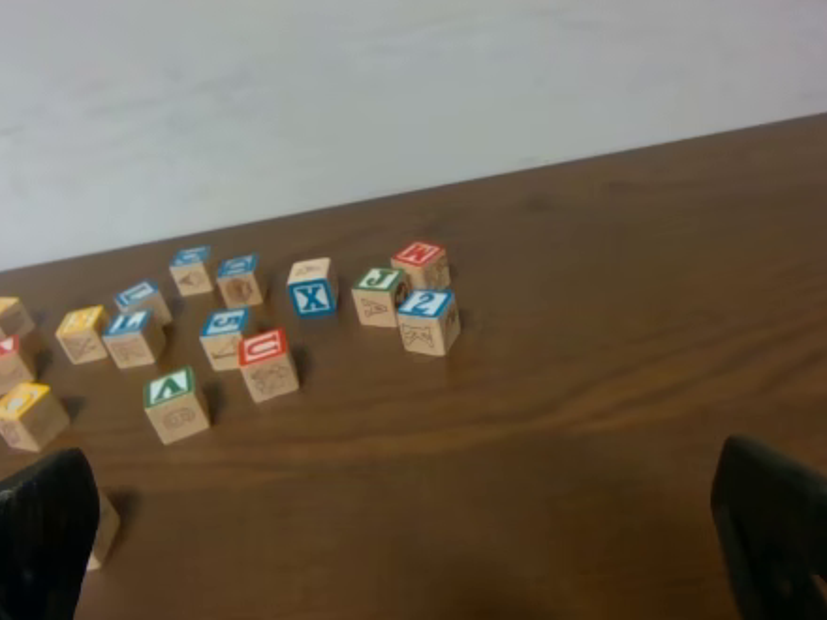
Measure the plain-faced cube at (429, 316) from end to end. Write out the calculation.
True span ≈ 3.9 cm
Endpoints: (429, 292), (429, 354)
Span in pixels = 354 - 292 = 62 px
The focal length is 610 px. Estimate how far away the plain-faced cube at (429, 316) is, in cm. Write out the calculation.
Depth = focal length × true span / span in pixels = 610 × 3.9 / 62 = 38.4 cm
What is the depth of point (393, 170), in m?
0.61
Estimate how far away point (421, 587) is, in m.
0.26
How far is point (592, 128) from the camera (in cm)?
59.4
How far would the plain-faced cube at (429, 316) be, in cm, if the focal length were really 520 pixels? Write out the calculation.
Depth = focal length × true span / span in pixels = 520 × 3.9 / 62 = 32.7 cm
